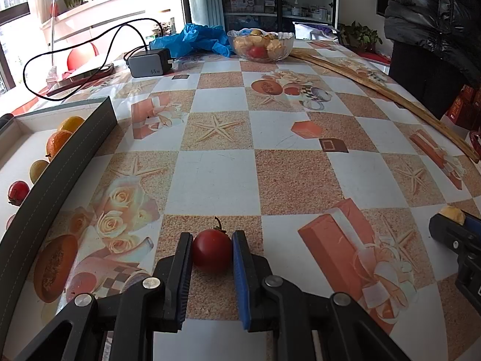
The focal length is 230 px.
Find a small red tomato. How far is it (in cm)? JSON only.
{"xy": [211, 246], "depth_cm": 10.5}
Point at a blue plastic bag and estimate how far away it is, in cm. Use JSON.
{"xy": [205, 38], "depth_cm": 39.0}
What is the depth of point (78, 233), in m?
0.137
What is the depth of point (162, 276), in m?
0.082
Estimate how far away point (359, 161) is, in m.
0.163
